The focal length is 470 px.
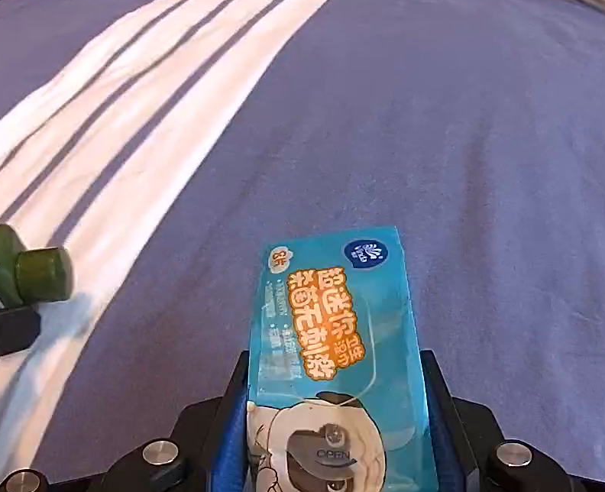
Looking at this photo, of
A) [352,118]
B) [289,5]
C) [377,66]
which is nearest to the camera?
[352,118]

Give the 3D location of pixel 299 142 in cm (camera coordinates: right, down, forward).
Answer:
(-0.2, -5.6, 25.0)

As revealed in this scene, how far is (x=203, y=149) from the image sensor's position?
0.250 meters

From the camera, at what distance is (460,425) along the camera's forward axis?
0.085m

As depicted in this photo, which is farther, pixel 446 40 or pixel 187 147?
pixel 446 40

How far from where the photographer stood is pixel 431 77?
30.4 centimetres

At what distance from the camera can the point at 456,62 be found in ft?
1.062

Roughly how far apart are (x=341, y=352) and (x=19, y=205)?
0.214m

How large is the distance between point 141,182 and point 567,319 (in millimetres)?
210

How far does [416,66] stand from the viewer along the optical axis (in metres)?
0.316

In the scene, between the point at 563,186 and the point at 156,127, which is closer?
the point at 563,186

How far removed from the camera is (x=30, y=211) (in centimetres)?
22.3

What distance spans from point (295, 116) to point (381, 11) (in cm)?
21.0

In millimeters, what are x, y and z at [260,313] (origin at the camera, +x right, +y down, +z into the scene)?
(-10, 17, 117)

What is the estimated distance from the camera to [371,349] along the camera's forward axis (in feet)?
0.338

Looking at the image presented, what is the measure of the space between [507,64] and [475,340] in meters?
0.263

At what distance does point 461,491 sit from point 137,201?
0.651 ft

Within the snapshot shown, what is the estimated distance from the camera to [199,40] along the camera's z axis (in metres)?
0.365

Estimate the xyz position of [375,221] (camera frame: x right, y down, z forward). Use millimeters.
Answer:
(32, -11, 207)

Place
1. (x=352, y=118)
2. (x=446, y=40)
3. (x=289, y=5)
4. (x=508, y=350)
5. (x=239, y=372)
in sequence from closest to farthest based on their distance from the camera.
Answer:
1. (x=239, y=372)
2. (x=508, y=350)
3. (x=352, y=118)
4. (x=446, y=40)
5. (x=289, y=5)

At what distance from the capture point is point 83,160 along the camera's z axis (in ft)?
0.827

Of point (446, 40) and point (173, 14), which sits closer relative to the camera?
point (446, 40)

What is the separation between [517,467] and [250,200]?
0.173 metres
